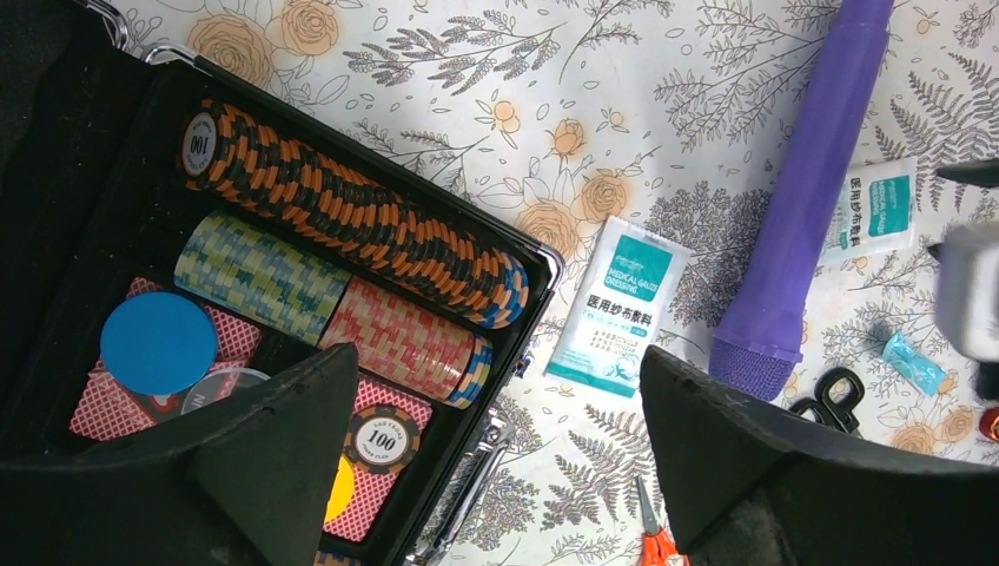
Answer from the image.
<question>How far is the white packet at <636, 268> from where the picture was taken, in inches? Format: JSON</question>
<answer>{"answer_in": 11.8}</answer>
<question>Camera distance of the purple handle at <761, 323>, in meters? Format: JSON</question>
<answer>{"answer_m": 0.282}</answer>
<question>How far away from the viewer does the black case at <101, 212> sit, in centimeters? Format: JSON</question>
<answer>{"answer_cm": 20.8}</answer>
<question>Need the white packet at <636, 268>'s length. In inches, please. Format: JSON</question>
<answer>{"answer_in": 3.8}</answer>
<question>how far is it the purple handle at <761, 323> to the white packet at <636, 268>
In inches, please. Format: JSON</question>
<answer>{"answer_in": 3.0}</answer>
